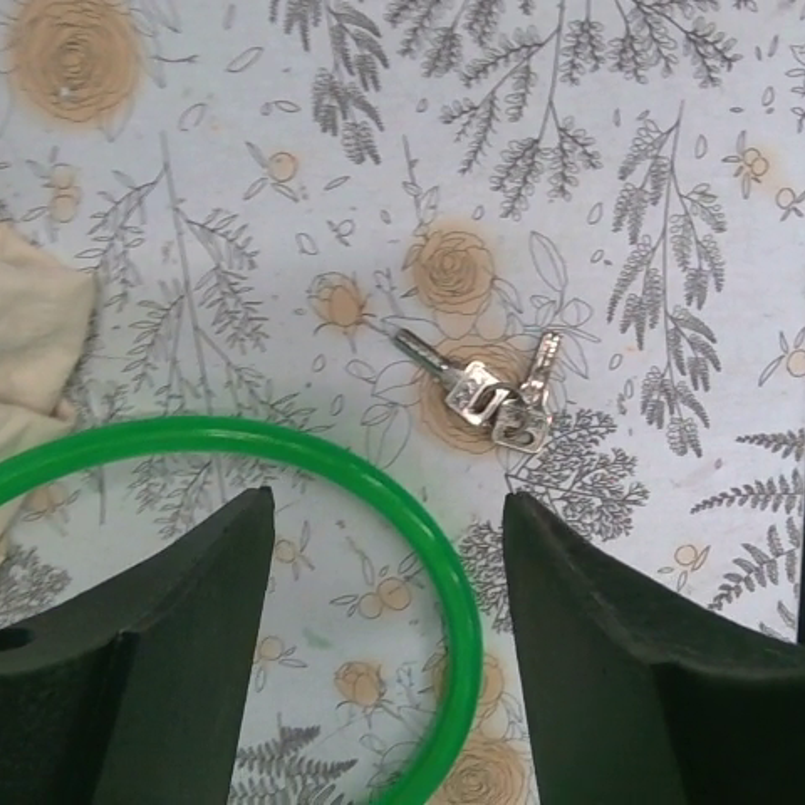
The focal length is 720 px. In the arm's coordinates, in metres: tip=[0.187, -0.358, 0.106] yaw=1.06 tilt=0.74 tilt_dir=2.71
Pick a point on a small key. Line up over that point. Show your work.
Small key: at (477, 393)
Where the gripper would land: (414, 426)
Error right in the picture ≈ 0.021 m
Error up in the picture ≈ 0.012 m
Picture right, in the arm's axes = (cos(yaw), sin(yaw)) = (cos(1.06), sin(1.06)) = (0.489, 0.872)
Picture up, in the arm's axes = (-sin(yaw), cos(yaw)) = (-0.872, 0.489)
Move = error right * picture right + error up * picture up = 0.021 * (0.489, 0.872) + 0.012 * (-0.872, 0.489) = (0.000, 0.024) m
Target = tip + move = (0.187, -0.358) + (0.000, 0.024) = (0.187, -0.334) m
Length of the move = sqrt(0.000^2 + 0.024^2) = 0.024 m
Lined up before the move (within 0.02 m)? 0.024 >= 0.02, so no
